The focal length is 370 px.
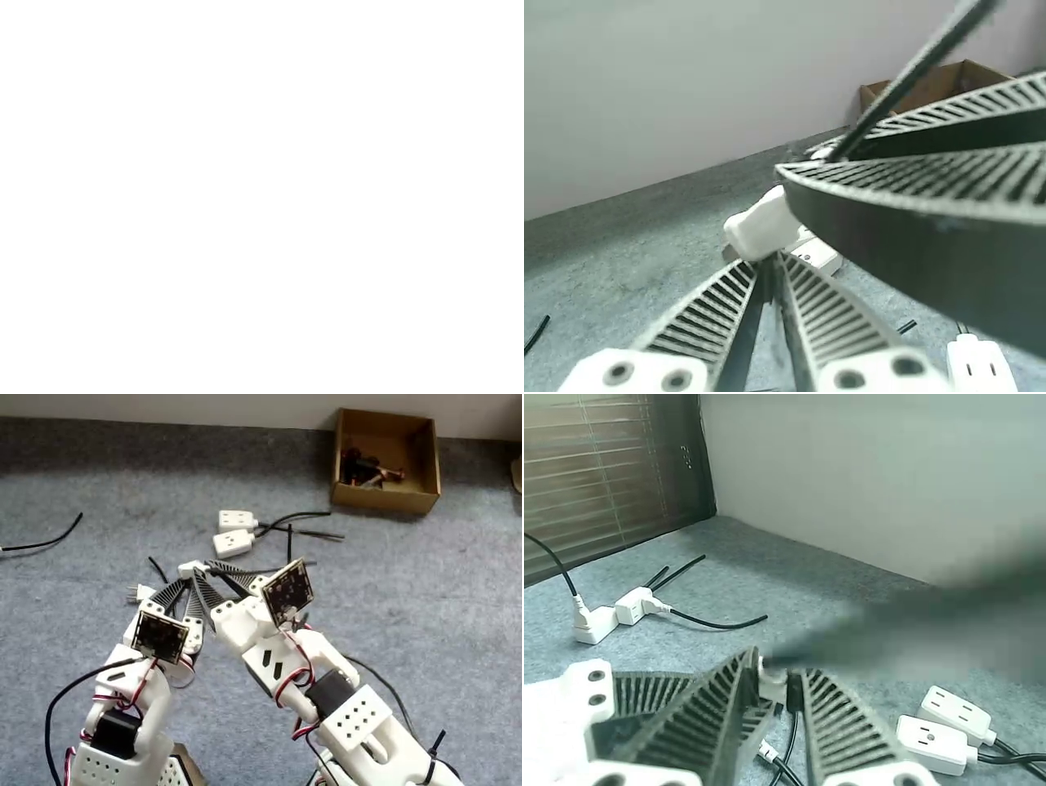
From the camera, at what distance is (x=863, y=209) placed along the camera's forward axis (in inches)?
2.41

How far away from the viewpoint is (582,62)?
393mm

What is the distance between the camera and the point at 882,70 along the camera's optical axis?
1.587 feet

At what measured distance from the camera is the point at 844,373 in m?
0.071

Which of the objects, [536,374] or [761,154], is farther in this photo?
[761,154]

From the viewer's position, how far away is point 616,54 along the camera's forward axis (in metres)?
0.397

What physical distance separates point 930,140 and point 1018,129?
1.8 cm

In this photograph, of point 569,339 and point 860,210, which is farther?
point 569,339

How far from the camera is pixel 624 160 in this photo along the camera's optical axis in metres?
0.455

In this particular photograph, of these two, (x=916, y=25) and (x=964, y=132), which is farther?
(x=916, y=25)

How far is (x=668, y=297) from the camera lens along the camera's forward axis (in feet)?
1.016

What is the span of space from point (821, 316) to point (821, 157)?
41 millimetres

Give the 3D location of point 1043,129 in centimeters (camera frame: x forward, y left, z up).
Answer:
(7.5, -5.3, 1.4)

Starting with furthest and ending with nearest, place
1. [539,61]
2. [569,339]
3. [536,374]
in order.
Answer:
[539,61]
[569,339]
[536,374]

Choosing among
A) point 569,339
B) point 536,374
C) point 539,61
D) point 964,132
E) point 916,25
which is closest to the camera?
point 964,132

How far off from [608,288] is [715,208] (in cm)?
13.0

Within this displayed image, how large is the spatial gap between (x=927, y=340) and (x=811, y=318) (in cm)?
18.0

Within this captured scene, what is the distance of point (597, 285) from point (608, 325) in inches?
2.17

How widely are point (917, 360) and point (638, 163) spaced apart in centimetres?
44.7

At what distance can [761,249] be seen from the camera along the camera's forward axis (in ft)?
0.380

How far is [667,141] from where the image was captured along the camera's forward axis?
0.458 metres

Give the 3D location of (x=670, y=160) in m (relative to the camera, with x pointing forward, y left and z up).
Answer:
(0.470, 0.147, 0.046)

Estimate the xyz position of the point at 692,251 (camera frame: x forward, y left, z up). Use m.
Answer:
(0.355, 0.089, -0.053)
